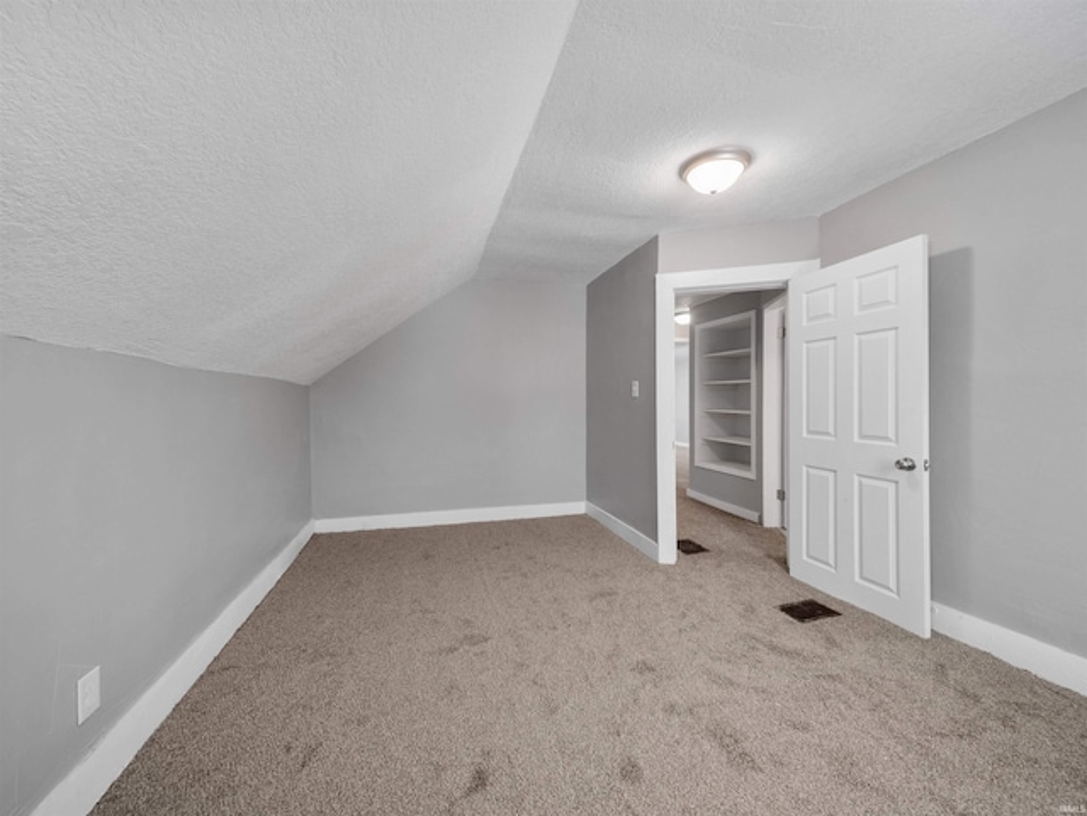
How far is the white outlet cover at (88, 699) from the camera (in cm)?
128.4
